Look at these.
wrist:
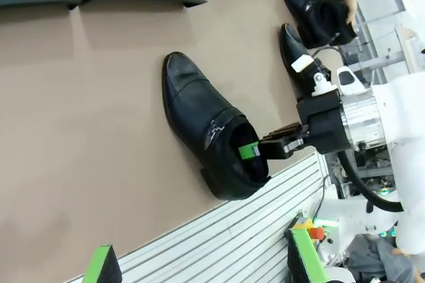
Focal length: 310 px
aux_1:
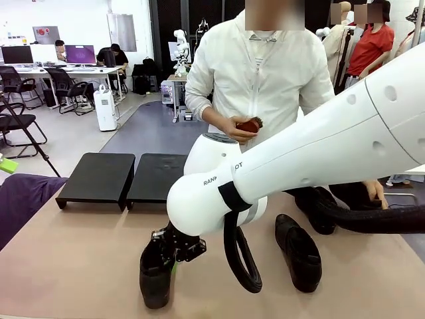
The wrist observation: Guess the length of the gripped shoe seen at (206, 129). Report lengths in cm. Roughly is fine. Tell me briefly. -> It's 27 cm long.
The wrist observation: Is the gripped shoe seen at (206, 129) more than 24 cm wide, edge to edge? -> No.
